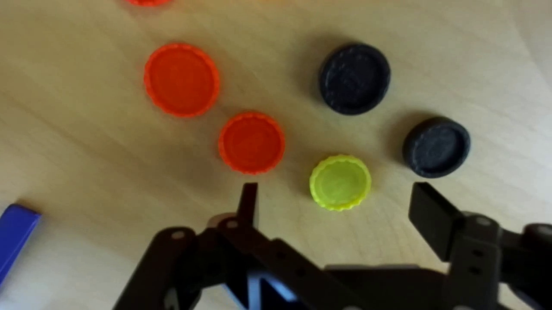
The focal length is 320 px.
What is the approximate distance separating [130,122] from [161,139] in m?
0.016

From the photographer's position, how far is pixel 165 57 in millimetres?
134

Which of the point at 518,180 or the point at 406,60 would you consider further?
the point at 518,180

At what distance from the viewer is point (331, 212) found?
18.0 cm

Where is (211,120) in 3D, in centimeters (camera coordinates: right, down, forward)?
(-3.2, -1.8, 15.2)

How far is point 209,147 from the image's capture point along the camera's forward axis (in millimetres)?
159

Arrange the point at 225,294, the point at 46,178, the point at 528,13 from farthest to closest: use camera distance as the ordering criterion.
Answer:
1. the point at 225,294
2. the point at 46,178
3. the point at 528,13

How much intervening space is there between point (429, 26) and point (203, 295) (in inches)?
7.82

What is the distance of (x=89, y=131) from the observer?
0.153 m

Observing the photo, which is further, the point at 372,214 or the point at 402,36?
the point at 372,214

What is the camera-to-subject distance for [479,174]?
0.560 ft

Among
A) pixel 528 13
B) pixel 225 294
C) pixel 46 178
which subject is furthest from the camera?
pixel 225 294

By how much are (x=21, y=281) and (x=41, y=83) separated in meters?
0.132

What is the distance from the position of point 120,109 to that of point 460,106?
0.161 m

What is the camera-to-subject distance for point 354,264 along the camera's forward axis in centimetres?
19.9

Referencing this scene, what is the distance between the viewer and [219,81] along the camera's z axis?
0.471ft

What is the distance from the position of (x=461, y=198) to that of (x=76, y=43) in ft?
0.677

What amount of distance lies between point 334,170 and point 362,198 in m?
0.023

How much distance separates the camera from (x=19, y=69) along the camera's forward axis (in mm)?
138

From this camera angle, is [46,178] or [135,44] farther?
[46,178]

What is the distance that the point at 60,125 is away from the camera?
0.151 m

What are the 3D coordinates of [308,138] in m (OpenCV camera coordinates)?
(0.015, -0.009, 0.158)

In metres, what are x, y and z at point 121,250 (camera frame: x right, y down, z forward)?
(-0.092, 0.055, 0.187)
